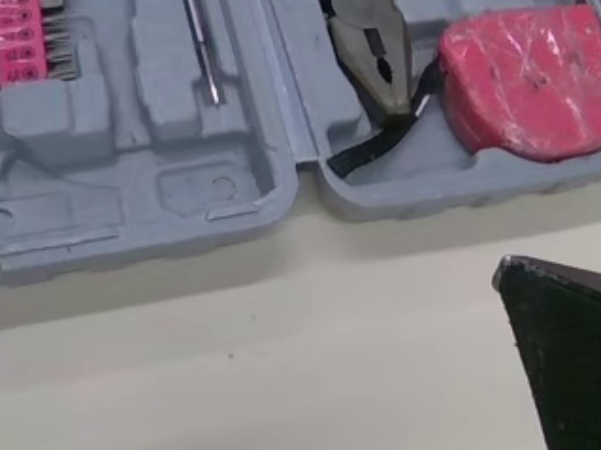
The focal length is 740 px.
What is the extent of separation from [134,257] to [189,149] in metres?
0.042

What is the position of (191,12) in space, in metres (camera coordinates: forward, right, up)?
(0.240, -0.036, 0.070)

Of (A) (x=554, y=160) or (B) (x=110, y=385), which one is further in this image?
(A) (x=554, y=160)

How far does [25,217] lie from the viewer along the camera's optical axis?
21.6 centimetres

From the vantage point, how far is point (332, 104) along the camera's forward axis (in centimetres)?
23.3

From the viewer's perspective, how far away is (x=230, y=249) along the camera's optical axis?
9.02 inches

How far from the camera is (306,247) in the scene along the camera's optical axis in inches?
9.20

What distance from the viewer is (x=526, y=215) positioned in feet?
0.823

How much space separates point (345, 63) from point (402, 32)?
0.023 metres

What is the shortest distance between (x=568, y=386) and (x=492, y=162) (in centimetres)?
15.0

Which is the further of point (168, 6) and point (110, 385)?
point (168, 6)

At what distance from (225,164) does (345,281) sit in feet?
0.171

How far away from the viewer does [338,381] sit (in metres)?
0.220

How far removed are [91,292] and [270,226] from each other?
5.7 centimetres

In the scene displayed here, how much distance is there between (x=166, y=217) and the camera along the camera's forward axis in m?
0.223

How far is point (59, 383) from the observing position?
0.205 m

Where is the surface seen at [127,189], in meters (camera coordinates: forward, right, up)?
(0.225, -0.054, 0.011)

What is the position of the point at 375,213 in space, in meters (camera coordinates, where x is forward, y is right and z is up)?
(0.228, 0.022, 0.003)

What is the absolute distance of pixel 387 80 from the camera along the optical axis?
0.241 m
